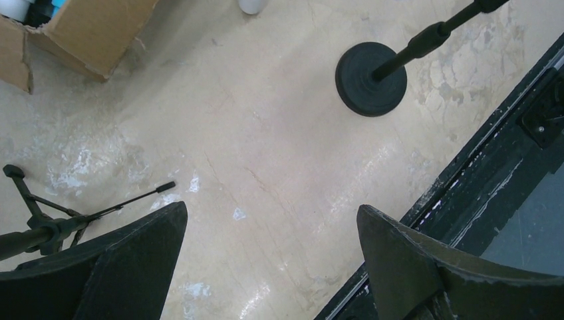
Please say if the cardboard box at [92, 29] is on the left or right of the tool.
left
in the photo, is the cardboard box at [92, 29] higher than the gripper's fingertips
yes
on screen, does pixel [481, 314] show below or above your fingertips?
below
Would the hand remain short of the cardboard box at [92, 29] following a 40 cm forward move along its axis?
no
